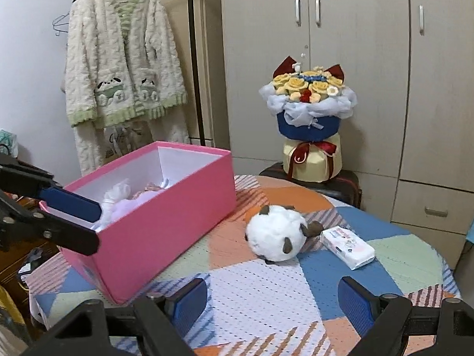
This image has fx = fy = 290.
Which side of centre would the tall pink box seen at (145,241) appear on in a copy of this photo wrongly mirrored left-to-right once, left or right? right
On which side should I place a label so it stays clear of the tall pink box seen at (145,241), left or right? right
